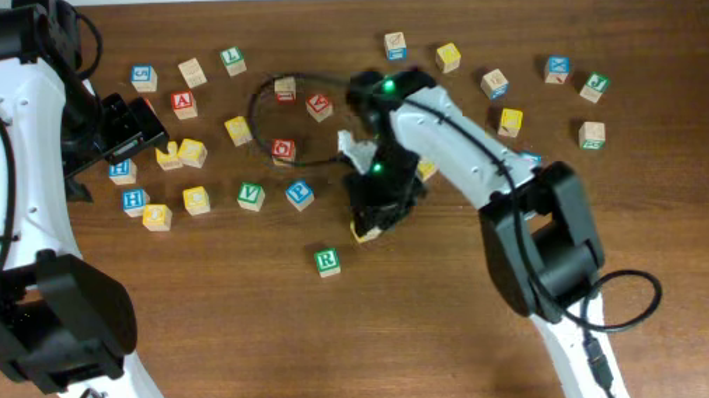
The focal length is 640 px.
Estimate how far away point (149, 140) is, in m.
0.713
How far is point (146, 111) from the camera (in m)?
0.734
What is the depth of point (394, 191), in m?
0.814
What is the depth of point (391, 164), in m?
0.786
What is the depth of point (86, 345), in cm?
49.9
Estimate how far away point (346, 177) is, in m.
0.832
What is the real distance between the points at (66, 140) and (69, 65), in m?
0.108
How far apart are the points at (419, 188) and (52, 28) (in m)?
0.478
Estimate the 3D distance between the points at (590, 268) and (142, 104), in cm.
52.4
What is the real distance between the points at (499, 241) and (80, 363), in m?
0.359
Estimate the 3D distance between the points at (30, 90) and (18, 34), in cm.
5.5
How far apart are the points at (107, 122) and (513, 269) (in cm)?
44.4
